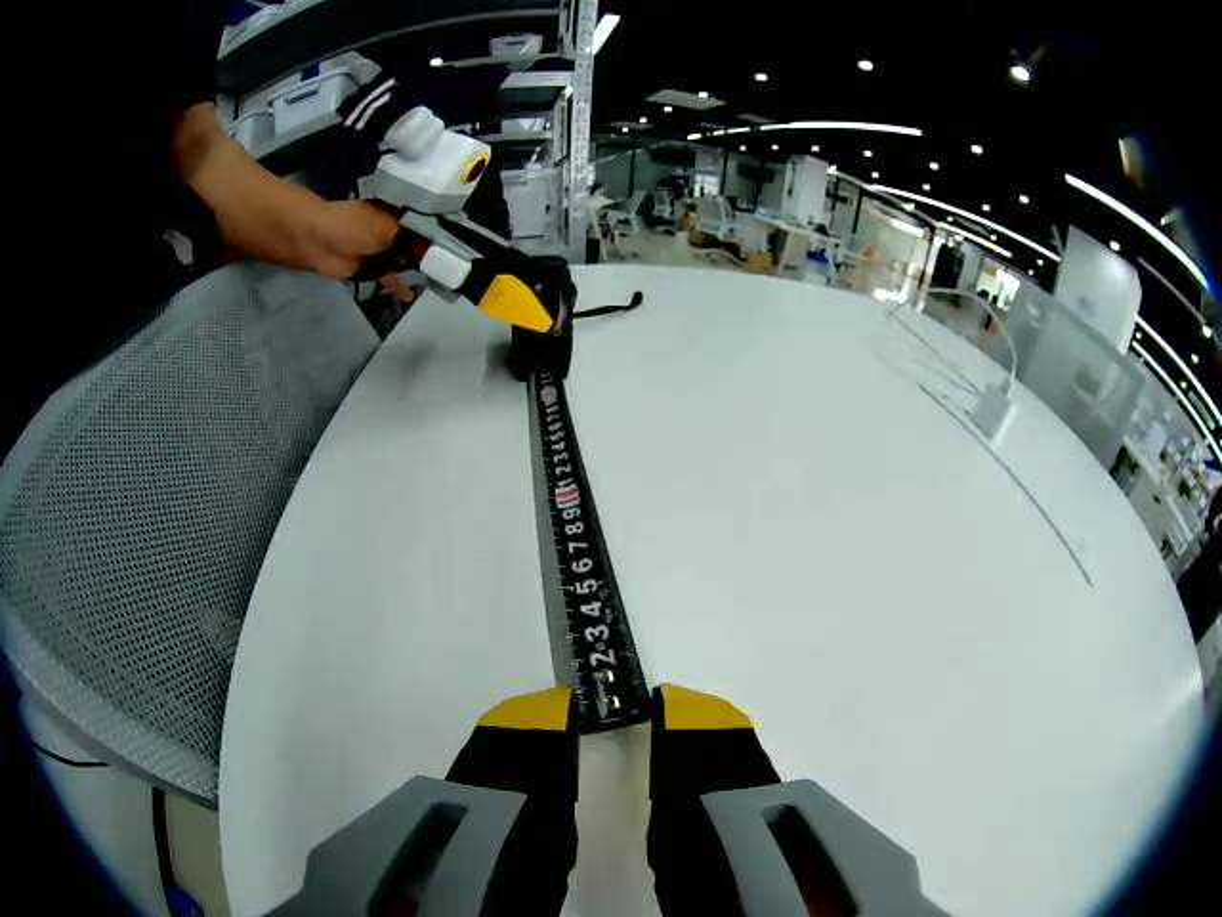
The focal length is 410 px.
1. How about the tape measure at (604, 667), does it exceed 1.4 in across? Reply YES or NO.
NO
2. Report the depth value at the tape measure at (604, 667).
Approx. 0.120 m
